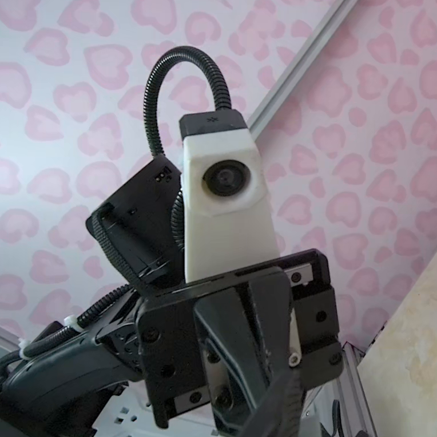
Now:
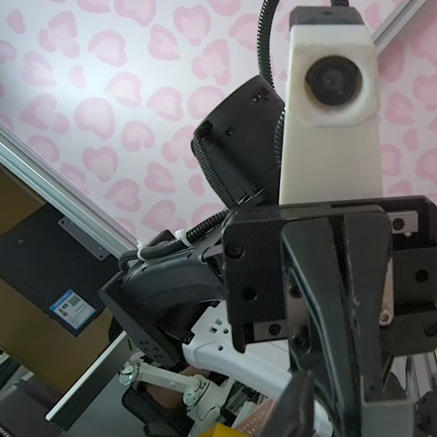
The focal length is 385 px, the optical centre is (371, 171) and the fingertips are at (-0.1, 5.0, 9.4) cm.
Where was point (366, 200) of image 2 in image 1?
[265, 263]
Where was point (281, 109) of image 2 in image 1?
[178, 190]
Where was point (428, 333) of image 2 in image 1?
[332, 363]
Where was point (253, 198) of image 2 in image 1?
[155, 271]
